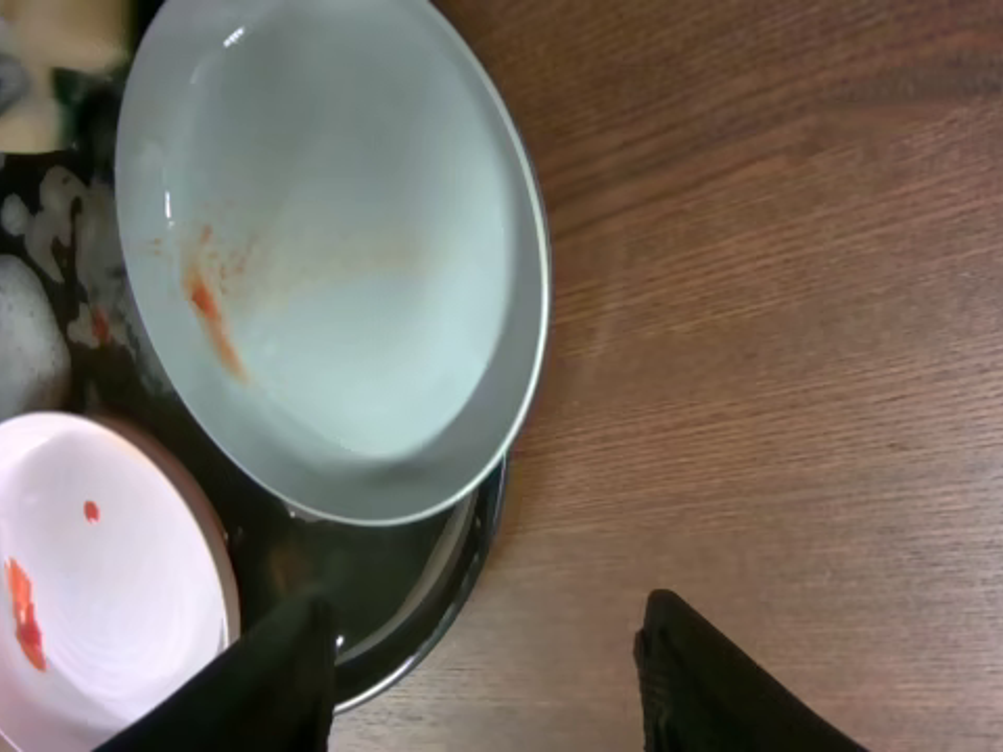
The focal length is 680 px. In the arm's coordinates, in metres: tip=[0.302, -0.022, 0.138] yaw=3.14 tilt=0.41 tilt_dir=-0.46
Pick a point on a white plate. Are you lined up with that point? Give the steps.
White plate: pixel (333, 218)
Where the gripper would land: (643, 377)
Gap right in the image ≈ -0.116 m
Gap up in the image ≈ 0.051 m
Image right, in the arm's axes = (cos(yaw), sin(yaw)) = (cos(3.14), sin(3.14)) = (-1.000, 0.002)
Image up, in the arm's axes = (-sin(yaw), cos(yaw)) = (-0.002, -1.000)
Move = gap right * image right + gap up * image up = -0.116 * (-1.000, 0.002) + 0.051 * (-0.002, -1.000) = (0.116, -0.051) m
Target = tip + move = (0.302, -0.022) + (0.116, -0.051) = (0.418, -0.073) m
Length of the move = sqrt(0.116^2 + (-0.051)^2) = 0.127 m
Lined up (within 0.02 m)? 0.127 >= 0.02, so no
